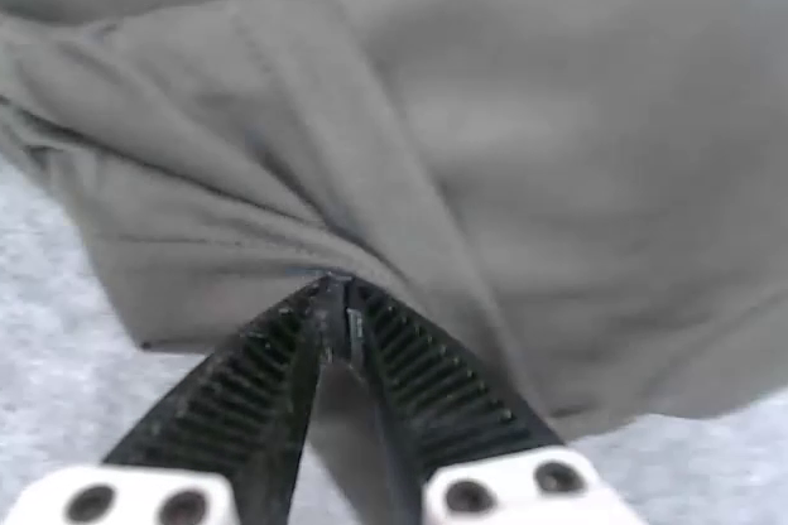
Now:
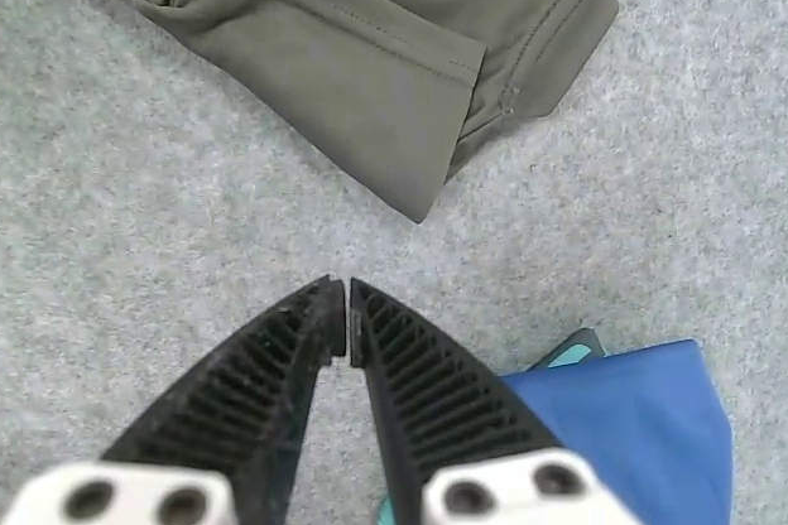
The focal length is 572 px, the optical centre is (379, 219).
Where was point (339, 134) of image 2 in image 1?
hidden
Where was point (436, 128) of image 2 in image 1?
hidden
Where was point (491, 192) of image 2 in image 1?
hidden
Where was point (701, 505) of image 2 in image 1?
out of view
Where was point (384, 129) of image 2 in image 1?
hidden
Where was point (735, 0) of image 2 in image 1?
out of view
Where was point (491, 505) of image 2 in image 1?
on the gripper
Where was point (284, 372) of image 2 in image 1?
on the gripper
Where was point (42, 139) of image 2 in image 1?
out of view
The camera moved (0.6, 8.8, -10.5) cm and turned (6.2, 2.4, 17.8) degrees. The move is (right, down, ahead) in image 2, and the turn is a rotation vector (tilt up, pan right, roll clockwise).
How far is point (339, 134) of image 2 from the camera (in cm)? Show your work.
Same point in image 1: hidden, so can't triangulate
Estimated depth: about 24.5 cm
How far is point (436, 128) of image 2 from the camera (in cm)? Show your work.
Same point in image 1: hidden, so can't triangulate
Estimated depth: about 25.1 cm
